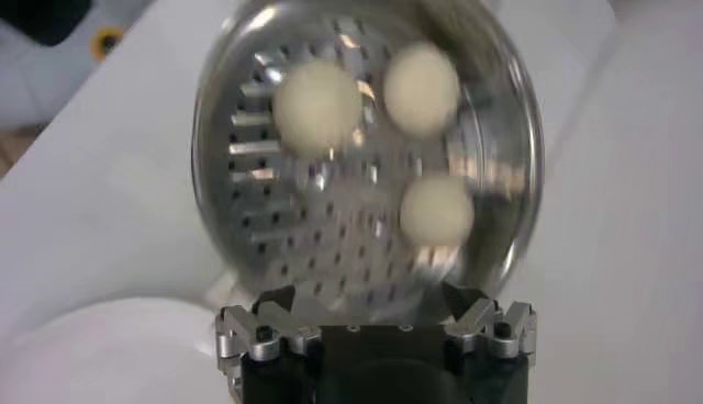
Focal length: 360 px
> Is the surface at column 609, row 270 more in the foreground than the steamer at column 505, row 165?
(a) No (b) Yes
a
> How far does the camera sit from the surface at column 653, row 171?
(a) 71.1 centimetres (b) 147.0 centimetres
a
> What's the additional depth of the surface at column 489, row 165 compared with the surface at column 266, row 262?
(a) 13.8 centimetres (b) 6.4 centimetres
b
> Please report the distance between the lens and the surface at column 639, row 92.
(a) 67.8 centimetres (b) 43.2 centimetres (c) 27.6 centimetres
a
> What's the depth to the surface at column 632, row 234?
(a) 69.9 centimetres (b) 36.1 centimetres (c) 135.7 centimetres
a
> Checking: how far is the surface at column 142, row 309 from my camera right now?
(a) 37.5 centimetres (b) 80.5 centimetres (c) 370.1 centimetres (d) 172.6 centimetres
a
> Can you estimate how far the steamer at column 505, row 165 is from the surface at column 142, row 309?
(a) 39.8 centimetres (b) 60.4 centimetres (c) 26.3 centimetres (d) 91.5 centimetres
a
